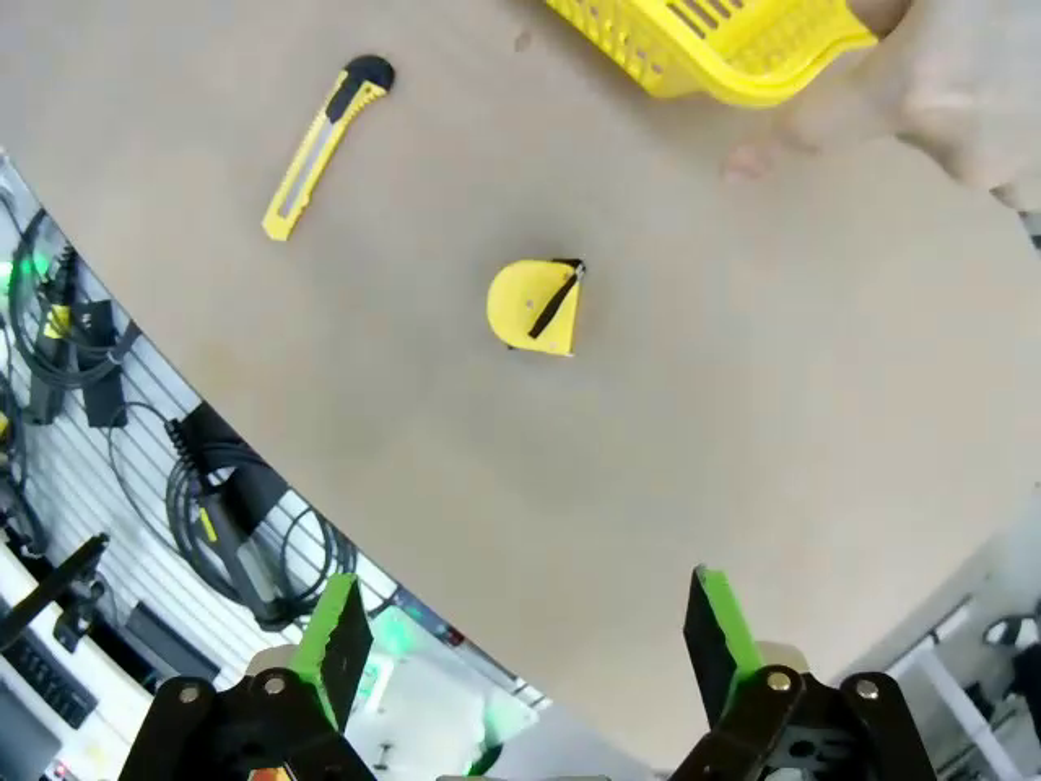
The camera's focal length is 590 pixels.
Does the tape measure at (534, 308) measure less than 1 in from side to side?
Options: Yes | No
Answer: No
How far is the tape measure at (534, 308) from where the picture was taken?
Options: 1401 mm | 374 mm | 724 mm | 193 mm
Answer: 374 mm
